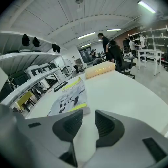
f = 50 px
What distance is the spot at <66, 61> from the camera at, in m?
2.581
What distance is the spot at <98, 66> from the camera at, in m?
0.363
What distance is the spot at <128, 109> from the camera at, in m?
0.083
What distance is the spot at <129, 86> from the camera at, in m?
0.134
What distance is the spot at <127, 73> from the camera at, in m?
1.251
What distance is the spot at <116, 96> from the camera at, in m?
0.133
